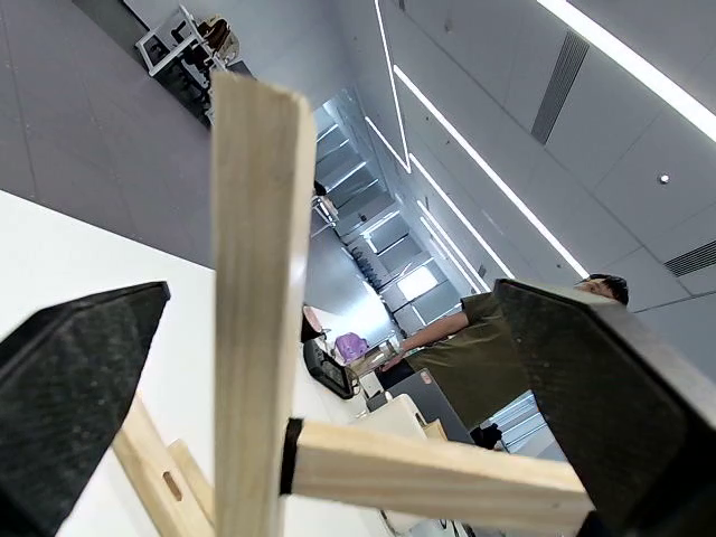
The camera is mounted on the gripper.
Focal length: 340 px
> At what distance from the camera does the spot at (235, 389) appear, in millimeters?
72 millimeters.
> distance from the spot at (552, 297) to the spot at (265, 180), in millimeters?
63 millimeters.
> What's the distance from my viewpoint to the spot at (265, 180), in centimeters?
6.3 centimeters.
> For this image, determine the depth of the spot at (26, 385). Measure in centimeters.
5.1 centimeters.
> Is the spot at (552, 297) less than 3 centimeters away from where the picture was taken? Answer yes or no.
No.
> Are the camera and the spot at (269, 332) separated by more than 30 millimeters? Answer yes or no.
Yes.
